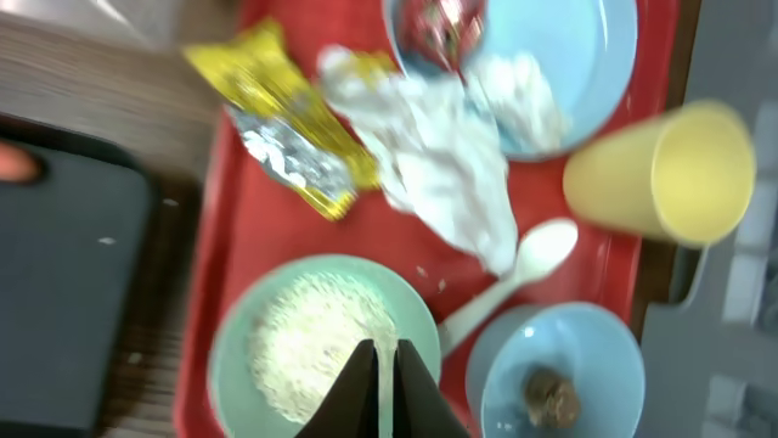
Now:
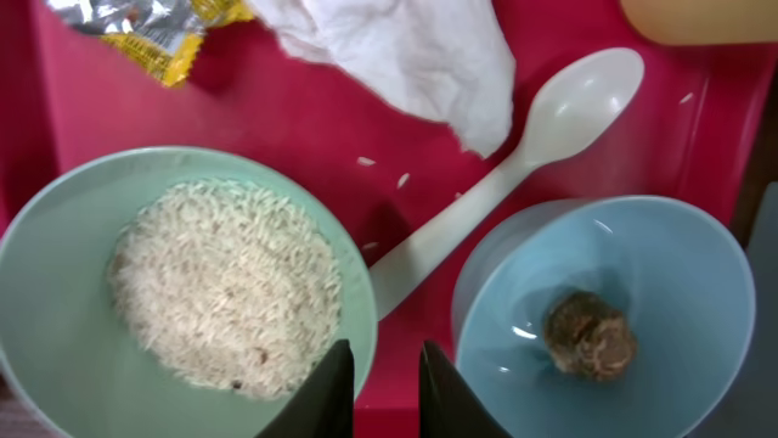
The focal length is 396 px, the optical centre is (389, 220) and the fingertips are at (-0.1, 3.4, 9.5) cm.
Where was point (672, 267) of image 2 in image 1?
[599, 350]
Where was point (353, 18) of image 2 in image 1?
[431, 193]
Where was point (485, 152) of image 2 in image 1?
[499, 273]
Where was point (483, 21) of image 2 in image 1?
[503, 204]
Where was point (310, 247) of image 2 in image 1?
[383, 323]
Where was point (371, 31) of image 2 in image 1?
[439, 200]
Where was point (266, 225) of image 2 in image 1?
[359, 306]
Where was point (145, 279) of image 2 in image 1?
[275, 337]
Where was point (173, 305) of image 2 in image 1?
[287, 358]
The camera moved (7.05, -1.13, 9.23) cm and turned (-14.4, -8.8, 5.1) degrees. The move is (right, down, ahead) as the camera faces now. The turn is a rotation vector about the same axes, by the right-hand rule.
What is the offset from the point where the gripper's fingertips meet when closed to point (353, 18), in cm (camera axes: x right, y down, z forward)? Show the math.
In image 1: (431, 193)
Lens distortion: small
With the camera's turn undone = (431, 193) rotated by (14.4, 8.8, -5.1) degrees = (491, 80)
Shift in x = 491 - 353 = 138 px
Pixels from centre = 491 - 389 = 102 px
Depth = (focal length · move right - pixels from centre · move ahead) / shift = (396 · 7.05 - 102 · 9.23) / 138 = (2791.8 - 941.46) / 138 = 1850.34 / 138 = 13.4 cm
Right of the camera = (x - centre x) · depth / focal length = (353 - 389) · 13.4 / 396 = -1.2 cm
Down from the camera = (y - centre y) · depth / focal length = (18 - 220) · 13.4 / 396 = -6.8 cm
From the fingertips = (right, down, depth) - fingertips = (-1.2, -6.8, 13.4) - (-0.1, 3.4, 9.5) = (-1.1, -10.2, 3.9) cm
If I closed now, would that point be between the fingertips? no
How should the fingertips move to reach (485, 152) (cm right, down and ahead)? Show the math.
In image 1: (499, 273)
Lens distortion: small
With the camera's turn undone = (499, 273) rotated by (14.4, 8.8, -5.1) degrees = (568, 160)
Shift in x = 568 - 485 = 83 px
Pixels from centre = 568 - 389 = 179 px
Depth = (focal length · move right - pixels from centre · move ahead) / shift = (396 · 7.05 - 179 · 9.23) / 83 = (2791.8 - 1652.17) / 83 = 1139.63 / 83 = 13.7 cm
Right of the camera = (x - centre x) · depth / focal length = (485 - 389) · 13.7 / 396 = 3.3 cm
Down from the camera = (y - centre y) · depth / focal length = (152 - 220) · 13.7 / 396 = -2.4 cm
From the fingertips = (right, down, depth) - fingertips = (3.3, -2.4, 13.7) - (-0.1, 3.4, 9.5) = (3.4, -5.8, 4.2) cm
If I closed now, would that point be between the fingertips? no
